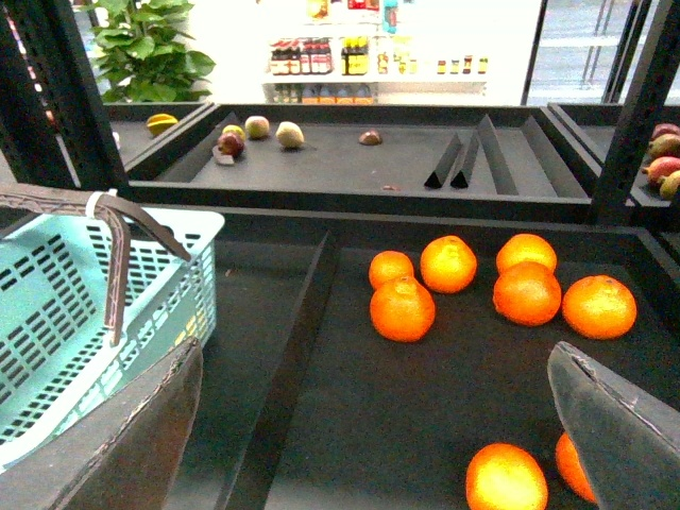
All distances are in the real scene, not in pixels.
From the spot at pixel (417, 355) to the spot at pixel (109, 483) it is 59.6 cm.
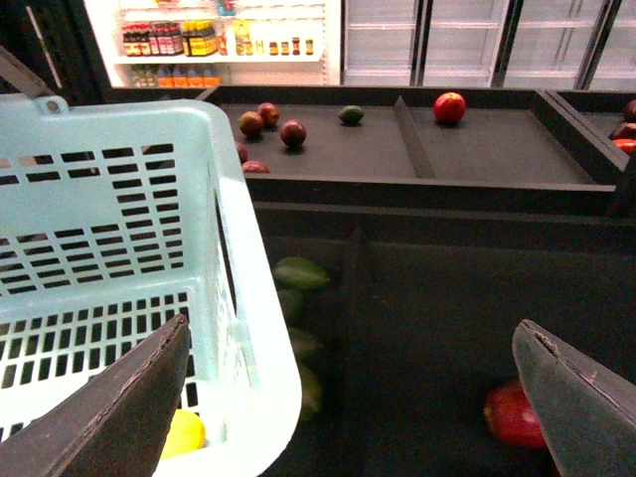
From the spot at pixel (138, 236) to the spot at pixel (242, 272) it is 21.0 cm.
